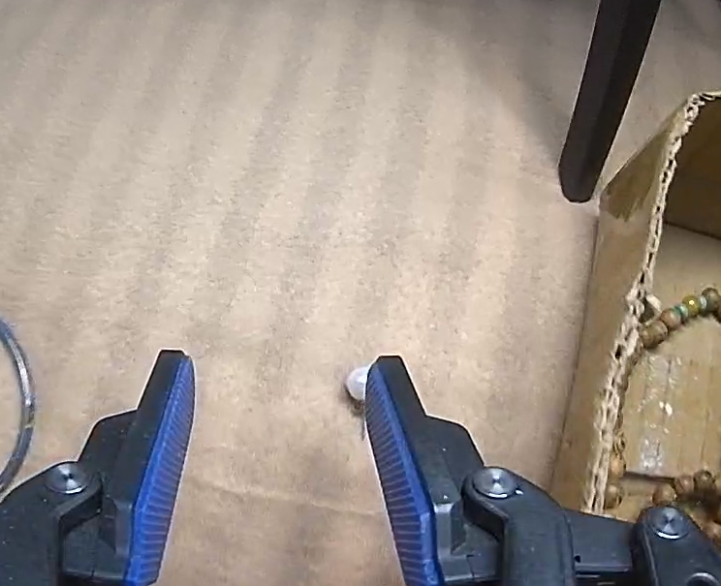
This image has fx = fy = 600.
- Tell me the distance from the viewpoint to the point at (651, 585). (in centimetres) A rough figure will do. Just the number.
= 7
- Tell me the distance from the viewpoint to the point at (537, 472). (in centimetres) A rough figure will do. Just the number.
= 16
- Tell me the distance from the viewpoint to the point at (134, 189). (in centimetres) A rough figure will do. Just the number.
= 18
